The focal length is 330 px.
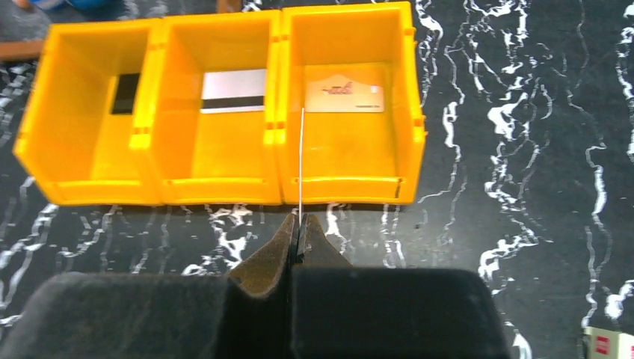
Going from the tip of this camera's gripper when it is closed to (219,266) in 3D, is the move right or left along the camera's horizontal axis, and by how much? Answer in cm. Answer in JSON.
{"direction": "left", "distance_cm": 9.1}

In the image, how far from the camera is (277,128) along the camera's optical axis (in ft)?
0.899

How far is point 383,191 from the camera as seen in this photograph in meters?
0.290

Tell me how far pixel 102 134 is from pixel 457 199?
1.310 ft

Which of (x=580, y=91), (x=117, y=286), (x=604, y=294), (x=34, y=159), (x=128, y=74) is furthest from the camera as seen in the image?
(x=128, y=74)

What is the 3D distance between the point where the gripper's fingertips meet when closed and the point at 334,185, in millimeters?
145

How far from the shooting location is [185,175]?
334mm

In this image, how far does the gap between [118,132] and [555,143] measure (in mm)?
474

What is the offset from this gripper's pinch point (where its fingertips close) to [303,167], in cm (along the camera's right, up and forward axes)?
(-0.6, 3.3, 18.8)

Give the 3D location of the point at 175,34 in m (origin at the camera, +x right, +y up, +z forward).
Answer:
(-0.142, 0.148, 0.321)

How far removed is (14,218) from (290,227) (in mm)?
410

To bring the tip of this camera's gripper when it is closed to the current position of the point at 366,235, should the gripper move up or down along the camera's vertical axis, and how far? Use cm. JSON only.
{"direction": "down", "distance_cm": 3.4}

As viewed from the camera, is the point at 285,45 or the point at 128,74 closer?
the point at 285,45

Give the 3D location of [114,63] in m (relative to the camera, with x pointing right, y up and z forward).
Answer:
(-0.235, 0.138, 0.370)

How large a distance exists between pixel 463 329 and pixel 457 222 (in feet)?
1.012

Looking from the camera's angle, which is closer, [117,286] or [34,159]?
[117,286]

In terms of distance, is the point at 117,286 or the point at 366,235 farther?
the point at 366,235

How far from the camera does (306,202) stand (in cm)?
30.6

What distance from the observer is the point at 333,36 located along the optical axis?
0.323 meters

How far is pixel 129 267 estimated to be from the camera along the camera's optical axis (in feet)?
1.093

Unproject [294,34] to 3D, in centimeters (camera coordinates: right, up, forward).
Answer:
(-2.2, 14.5, 31.5)

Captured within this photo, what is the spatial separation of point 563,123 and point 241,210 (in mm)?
342

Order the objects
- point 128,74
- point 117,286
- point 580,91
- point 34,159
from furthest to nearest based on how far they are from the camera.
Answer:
1. point 128,74
2. point 580,91
3. point 34,159
4. point 117,286

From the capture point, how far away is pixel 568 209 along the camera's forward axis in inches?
12.02

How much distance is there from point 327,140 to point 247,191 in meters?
0.101

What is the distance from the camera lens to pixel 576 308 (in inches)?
11.12

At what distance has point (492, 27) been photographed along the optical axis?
36.6cm
